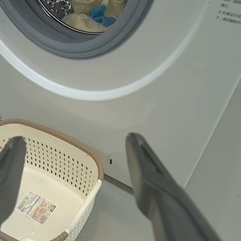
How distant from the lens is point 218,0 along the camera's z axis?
284 mm

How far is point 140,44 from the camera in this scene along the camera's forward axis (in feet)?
1.243

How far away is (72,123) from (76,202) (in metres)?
0.181

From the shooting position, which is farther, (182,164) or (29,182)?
(29,182)

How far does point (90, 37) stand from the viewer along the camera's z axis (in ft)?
1.421

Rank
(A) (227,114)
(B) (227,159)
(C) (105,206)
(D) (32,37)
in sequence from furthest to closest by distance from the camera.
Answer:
(A) (227,114)
(B) (227,159)
(C) (105,206)
(D) (32,37)

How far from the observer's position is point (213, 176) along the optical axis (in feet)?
2.249

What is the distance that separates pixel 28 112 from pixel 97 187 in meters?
0.285

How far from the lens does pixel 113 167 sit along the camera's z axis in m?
0.581

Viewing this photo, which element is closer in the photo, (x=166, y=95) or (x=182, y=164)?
(x=166, y=95)

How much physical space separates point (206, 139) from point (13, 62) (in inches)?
15.92

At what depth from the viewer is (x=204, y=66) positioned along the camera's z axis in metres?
0.338

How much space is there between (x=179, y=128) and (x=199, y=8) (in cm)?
18.2

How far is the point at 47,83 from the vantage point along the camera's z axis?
0.519 meters

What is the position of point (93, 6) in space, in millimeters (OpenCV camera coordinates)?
(-62, -264, 582)

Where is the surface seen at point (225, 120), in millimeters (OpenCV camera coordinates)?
(311, 2, 835)

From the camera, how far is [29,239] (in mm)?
496

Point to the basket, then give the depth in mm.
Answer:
[61,158], 573 mm
